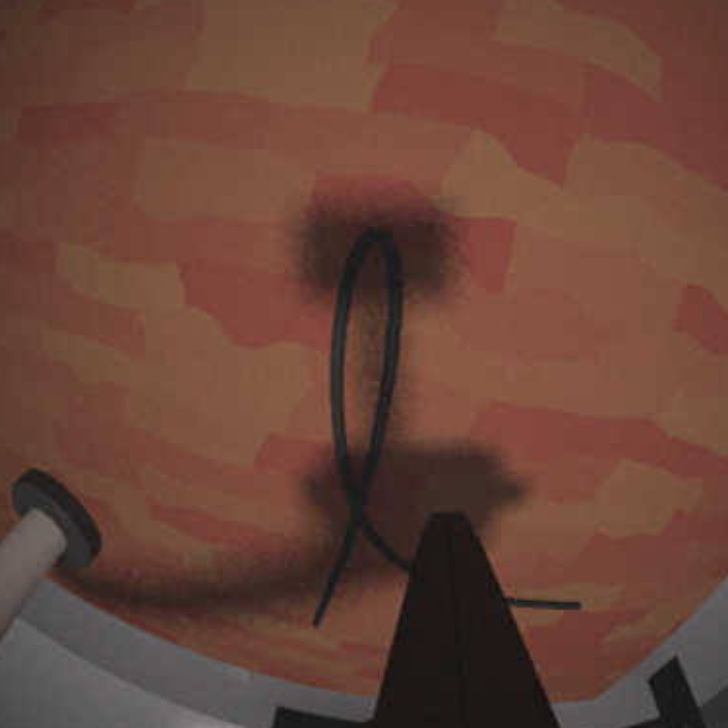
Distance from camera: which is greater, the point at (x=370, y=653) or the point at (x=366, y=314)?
point at (x=370, y=653)
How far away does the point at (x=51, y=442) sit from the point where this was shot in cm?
23.3
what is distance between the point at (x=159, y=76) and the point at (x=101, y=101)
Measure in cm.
3.7
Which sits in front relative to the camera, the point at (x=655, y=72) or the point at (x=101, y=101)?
point at (x=655, y=72)
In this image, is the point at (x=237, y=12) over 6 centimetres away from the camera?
yes
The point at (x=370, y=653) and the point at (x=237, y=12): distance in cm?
41.5
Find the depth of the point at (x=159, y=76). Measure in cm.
13.9
